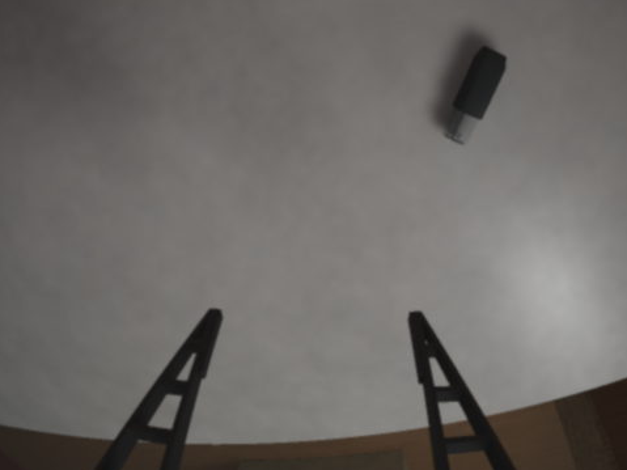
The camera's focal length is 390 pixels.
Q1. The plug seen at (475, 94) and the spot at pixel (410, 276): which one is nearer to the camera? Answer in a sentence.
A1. Between the plug seen at (475, 94) and the spot at pixel (410, 276), the one that comes first in depth is the plug seen at (475, 94).

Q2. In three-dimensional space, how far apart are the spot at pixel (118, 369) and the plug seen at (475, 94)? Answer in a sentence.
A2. The distance of the spot at pixel (118, 369) from the plug seen at (475, 94) is about 35.3 centimetres.

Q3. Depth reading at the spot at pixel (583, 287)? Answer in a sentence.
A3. The estimated depth of the spot at pixel (583, 287) from the camera is 22.3 centimetres.

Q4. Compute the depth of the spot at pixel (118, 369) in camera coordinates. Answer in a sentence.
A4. Along the camera's viewing axis, the spot at pixel (118, 369) is 31.6 centimetres out.

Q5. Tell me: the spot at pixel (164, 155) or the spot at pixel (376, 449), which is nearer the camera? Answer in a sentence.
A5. Out of the spot at pixel (164, 155) and the spot at pixel (376, 449), closest to the camera is the spot at pixel (164, 155).

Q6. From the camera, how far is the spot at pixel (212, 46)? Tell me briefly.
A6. The spot at pixel (212, 46) sits 17.1 centimetres from the camera.

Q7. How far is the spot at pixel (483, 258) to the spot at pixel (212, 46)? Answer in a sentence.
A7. distance from the spot at pixel (483, 258) to the spot at pixel (212, 46) is roughly 19.1 centimetres

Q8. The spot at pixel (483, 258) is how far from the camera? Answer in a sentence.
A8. The distance from the camera to the spot at pixel (483, 258) is 21.9 centimetres.

